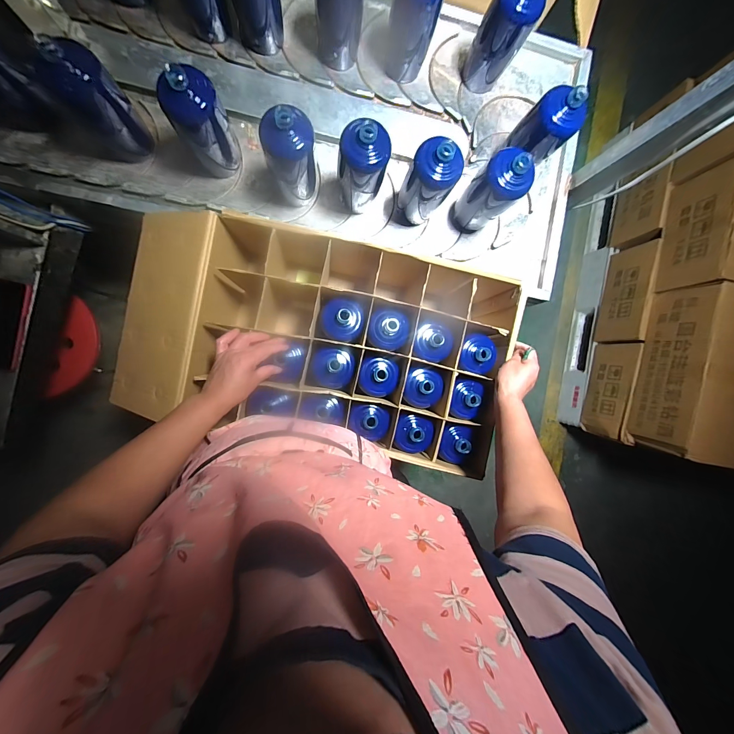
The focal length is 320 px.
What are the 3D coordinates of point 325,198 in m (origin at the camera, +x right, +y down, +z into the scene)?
(-0.082, -0.336, 0.636)

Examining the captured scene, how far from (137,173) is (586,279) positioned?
1.613m

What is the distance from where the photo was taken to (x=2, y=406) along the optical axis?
0.591m

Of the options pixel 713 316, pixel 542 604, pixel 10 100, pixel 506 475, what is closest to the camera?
pixel 542 604

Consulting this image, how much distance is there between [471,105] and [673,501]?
1.467 metres

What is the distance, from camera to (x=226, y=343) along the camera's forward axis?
51.3 cm

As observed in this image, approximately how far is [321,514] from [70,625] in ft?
0.489

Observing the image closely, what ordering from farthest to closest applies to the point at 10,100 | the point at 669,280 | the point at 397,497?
1. the point at 669,280
2. the point at 10,100
3. the point at 397,497

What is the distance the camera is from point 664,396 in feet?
3.388

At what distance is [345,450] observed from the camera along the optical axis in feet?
1.503

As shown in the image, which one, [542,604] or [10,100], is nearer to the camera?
[542,604]

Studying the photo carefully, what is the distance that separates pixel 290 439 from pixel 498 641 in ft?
1.018

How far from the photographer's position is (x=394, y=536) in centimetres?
23.9

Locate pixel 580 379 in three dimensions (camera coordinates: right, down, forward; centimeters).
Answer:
(91.4, 5.5, 136.7)

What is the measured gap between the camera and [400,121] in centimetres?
63.1

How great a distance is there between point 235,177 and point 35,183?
1.102 ft

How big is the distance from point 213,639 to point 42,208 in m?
0.807

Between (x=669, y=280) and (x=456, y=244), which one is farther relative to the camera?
(x=669, y=280)

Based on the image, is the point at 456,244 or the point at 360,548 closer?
the point at 360,548

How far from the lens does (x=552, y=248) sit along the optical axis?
0.687 meters

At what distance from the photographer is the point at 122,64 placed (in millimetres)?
582

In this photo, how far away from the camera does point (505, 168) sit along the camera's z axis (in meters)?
0.511

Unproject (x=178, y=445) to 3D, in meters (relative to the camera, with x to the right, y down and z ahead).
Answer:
(-0.237, 0.100, 0.402)
